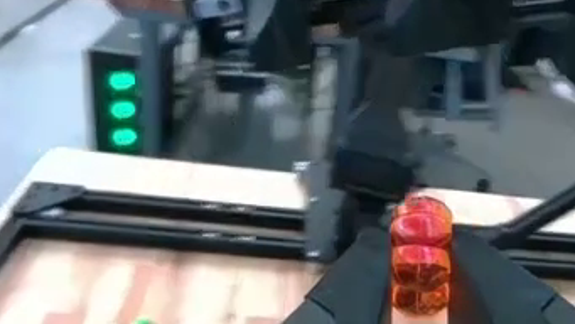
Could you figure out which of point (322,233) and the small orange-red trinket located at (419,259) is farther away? point (322,233)
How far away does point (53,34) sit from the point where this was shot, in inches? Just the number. 142.3
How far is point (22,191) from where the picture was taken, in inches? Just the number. 26.2
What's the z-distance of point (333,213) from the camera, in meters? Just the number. 0.656
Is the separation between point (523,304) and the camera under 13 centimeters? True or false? True
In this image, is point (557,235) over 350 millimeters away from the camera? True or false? True
